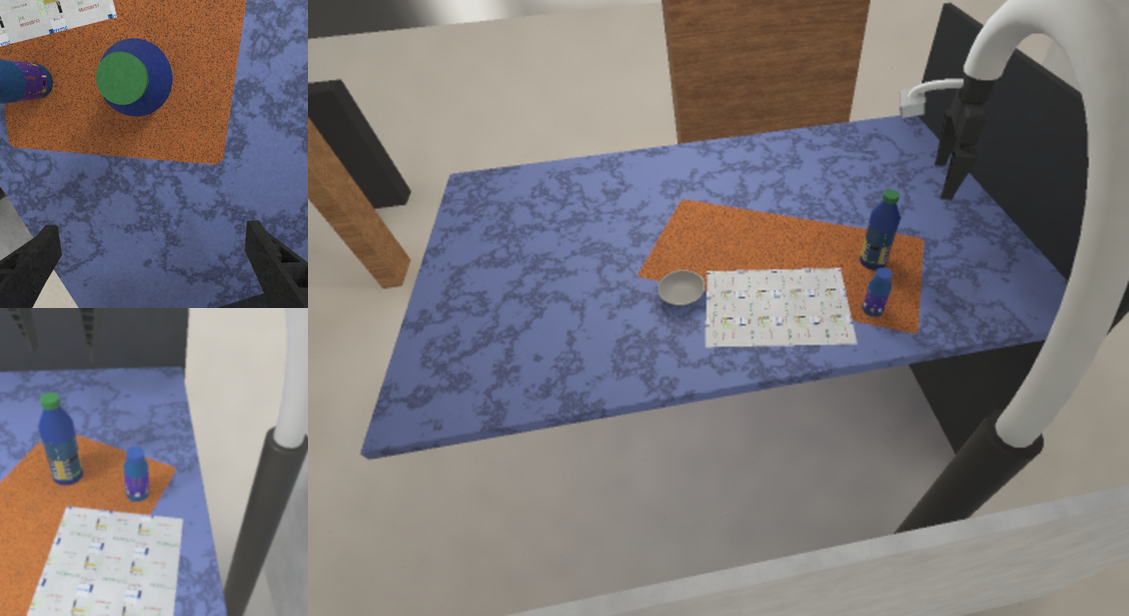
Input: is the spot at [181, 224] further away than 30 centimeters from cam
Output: Yes
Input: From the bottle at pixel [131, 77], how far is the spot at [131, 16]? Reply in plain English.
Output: Looks like 19.7 centimeters.
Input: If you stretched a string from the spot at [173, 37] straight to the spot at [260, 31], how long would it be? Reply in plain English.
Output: Best guess: 10.4 centimeters.
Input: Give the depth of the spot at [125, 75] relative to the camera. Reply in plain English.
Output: It's about 15.2 centimeters away.
